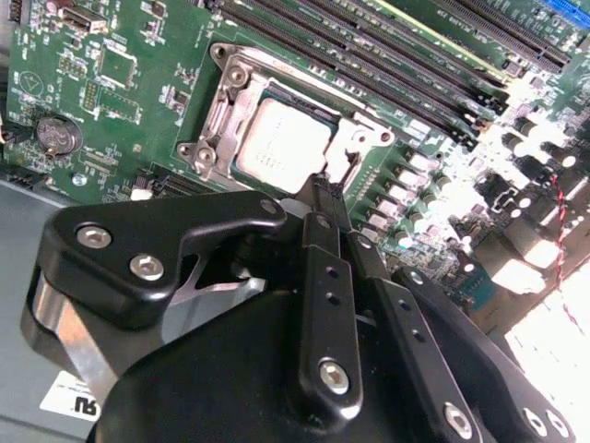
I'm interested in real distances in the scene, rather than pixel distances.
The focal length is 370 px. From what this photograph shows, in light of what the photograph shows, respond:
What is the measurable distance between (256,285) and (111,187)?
150 millimetres

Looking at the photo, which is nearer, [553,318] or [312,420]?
[312,420]

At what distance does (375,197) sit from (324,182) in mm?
68

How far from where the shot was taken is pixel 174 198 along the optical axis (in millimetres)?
95

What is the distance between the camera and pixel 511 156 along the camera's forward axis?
197 millimetres

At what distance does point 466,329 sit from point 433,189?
12.1cm

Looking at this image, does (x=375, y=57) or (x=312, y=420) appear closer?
(x=312, y=420)

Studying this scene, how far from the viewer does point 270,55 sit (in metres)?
0.175

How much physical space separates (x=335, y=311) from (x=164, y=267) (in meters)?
0.037

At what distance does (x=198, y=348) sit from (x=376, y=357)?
40mm

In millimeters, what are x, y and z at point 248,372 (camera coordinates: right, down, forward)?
(-8, 27, 65)

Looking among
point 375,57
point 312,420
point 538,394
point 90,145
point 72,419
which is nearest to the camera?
point 312,420

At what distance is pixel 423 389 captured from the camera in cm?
6.8

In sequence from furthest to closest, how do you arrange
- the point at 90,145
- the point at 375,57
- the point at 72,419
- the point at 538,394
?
the point at 90,145 > the point at 375,57 > the point at 72,419 > the point at 538,394

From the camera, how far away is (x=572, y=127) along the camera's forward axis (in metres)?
0.188

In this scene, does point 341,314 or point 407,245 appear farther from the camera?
point 407,245

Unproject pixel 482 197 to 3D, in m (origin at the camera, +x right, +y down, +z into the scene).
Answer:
(0.109, -0.013, 0.210)

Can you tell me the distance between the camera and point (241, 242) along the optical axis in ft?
0.347

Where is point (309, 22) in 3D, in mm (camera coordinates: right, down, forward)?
(7, -90, 166)

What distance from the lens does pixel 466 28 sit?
0.548ft

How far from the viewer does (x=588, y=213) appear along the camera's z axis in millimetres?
194

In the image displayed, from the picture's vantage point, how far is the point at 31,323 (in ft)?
0.255

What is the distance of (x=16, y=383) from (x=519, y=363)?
0.239 meters
